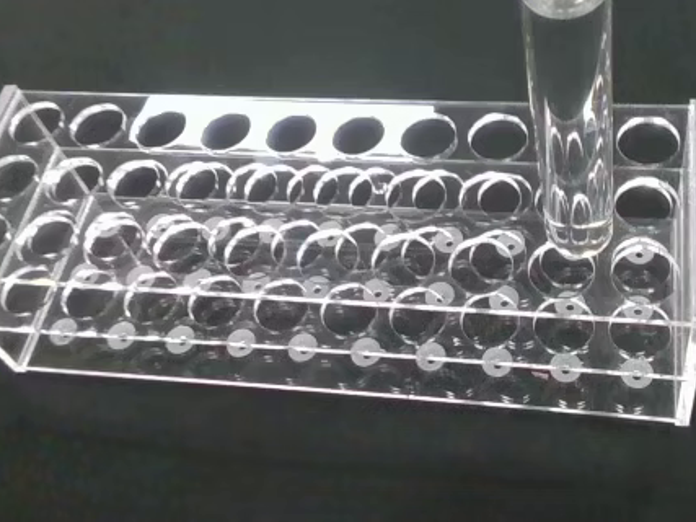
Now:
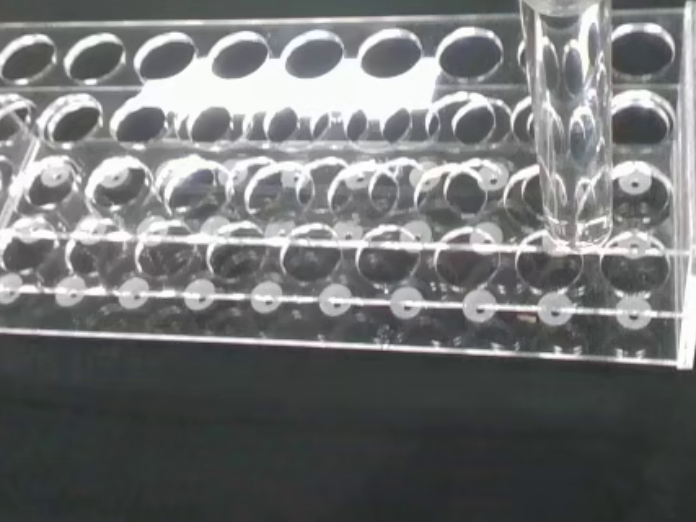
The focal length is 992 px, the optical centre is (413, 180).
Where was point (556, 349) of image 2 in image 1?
[561, 404]
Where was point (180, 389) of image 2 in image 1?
[220, 429]
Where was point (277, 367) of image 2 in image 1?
[311, 412]
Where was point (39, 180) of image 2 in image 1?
[102, 235]
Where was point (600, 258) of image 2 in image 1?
[609, 325]
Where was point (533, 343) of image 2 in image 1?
[543, 397]
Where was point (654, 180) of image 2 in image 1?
[657, 254]
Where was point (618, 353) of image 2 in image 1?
[619, 408]
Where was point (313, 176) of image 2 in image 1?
[352, 239]
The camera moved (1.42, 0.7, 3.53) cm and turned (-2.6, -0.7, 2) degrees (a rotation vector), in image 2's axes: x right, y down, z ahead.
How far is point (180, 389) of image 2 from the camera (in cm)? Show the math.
Same point in image 1: (220, 429)
Lens distortion: small
Without the rotation = (220, 429) rotated by (2.6, 0.7, -2) degrees = (242, 387)
Disparity in x = 242 - 180 = 62 px
Pixels from centre = 242 - 413 = -171 px
Depth = (focal length × move right - pixels from centre × move ahead) / disparity = (992 × 1.42 - (-171) × 3.53) / 62 = (1408.64 - (-603.63)) / 62 = 2012.27 / 62 = 32.5 cm
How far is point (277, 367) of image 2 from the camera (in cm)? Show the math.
Same point in image 1: (311, 412)
Lens distortion: small
Without the rotation = (311, 412) rotated by (2.6, 0.7, -2) degrees = (331, 368)
Disparity in x = 331 - 277 = 54 px
Pixels from centre = 331 - 413 = -82 px
Depth = (focal length × move right - pixels from centre × move ahead) / disparity = (992 × 1.42 - (-82) × 3.53) / 54 = (1408.64 - (-289.46)) / 54 = 1698.1 / 54 = 31.4 cm
